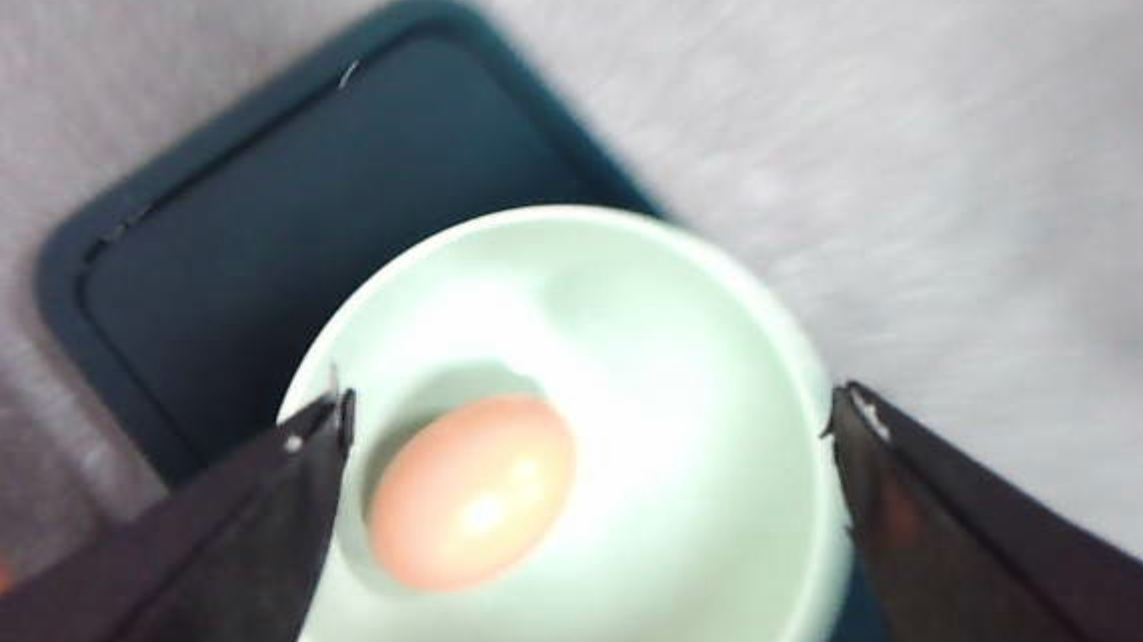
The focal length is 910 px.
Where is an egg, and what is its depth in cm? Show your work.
Position in the image: (477, 487)
Edges: (415, 435), (530, 549)
Size in pixels = sqrt((530 - 415)^2 + (549 - 435)^2) = 162 px
Physical size: about 4.3 cm
Depth = focal length * physical size / size in pixels = 910 * 4.3 / 162 = 24.2 cm
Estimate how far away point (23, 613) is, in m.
0.075
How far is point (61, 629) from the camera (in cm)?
7.3
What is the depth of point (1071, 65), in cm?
34.0
